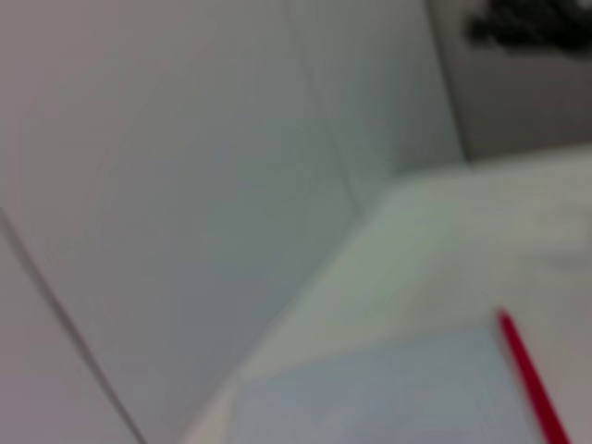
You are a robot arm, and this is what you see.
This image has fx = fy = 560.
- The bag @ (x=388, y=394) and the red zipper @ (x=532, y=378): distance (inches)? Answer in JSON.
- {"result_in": 4.2}
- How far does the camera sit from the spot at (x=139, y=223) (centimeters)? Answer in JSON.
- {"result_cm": 49.0}
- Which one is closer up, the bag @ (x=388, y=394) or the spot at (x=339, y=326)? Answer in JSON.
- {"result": "bag @ (x=388, y=394)"}
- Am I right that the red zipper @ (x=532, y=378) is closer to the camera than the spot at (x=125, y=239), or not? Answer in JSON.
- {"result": true}
